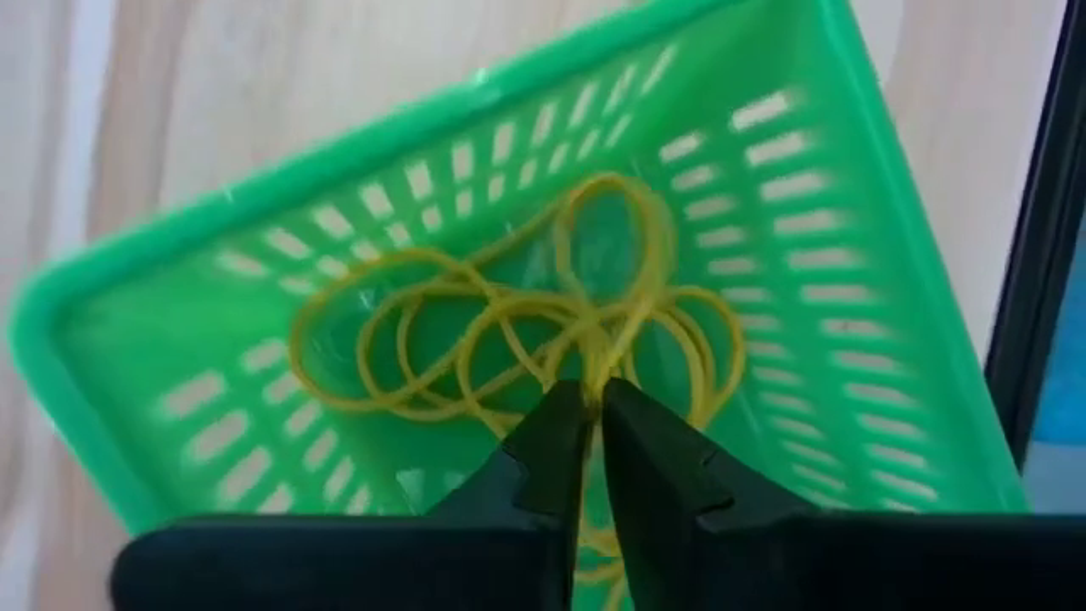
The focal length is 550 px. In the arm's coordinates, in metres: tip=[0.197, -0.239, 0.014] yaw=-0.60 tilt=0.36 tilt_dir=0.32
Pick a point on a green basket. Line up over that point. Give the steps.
Green basket: at (706, 95)
Spot straight below the gripper: (567, 383)
Offset right in the image ~ 0.017 m
Offset up in the image ~ 0.059 m
Image right, in the arm's axes = (cos(yaw), sin(yaw)) = (cos(-0.60), sin(-0.60)) = (0.825, -0.565)
Image up, in the arm's axes = (-sin(yaw), cos(yaw)) = (0.565, 0.825)
Move = offset right * image right + offset up * image up = 0.017 * (0.825, -0.565) + 0.059 * (0.565, 0.825) = (0.047, 0.039) m
Goal = tip + move = (0.197, -0.239) + (0.047, 0.039) = (0.244, -0.200) m
Distance to move = sqrt(0.047**2 + 0.039**2) = 0.061 m
Lined up already (within 0.02 m)? 0.061 >= 0.02, so no
